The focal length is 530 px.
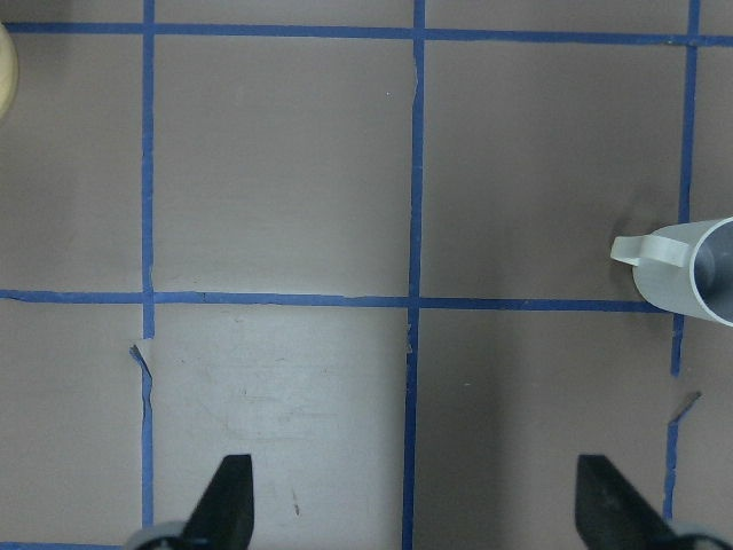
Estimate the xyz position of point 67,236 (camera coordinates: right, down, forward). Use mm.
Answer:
(-272, -36, 476)

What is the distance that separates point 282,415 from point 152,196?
0.229m

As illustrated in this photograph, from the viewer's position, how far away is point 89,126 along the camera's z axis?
471mm

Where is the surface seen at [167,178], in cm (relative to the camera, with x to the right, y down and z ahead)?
(-18.0, -8.8, 47.4)

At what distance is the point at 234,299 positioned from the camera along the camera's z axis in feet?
1.572

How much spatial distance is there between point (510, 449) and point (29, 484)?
444 millimetres

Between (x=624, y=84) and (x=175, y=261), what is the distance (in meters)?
0.429

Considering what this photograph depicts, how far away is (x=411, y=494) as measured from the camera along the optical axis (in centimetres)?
48.8

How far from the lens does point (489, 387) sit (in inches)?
19.00

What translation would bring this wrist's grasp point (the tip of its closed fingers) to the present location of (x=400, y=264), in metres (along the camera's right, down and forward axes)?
(0.015, -0.069, 0.317)

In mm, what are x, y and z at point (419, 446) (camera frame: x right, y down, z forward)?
(46, 155, 486)

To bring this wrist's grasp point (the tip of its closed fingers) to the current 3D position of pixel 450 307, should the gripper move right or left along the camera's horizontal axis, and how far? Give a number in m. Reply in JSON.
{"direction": "right", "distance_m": 0.061}

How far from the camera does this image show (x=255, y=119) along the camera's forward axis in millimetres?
471

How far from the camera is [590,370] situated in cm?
48.2

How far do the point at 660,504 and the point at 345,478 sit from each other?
0.957 feet

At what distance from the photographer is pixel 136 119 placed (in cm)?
47.1

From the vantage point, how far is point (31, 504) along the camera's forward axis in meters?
0.489

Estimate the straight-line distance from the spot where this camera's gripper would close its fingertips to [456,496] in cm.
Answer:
36.5

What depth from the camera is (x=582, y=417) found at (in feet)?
1.589

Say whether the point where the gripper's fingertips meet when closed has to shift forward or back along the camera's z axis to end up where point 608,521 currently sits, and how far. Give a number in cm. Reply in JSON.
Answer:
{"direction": "back", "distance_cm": 3.5}

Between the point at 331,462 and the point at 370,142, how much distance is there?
0.957 ft

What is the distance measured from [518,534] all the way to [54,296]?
0.476 metres
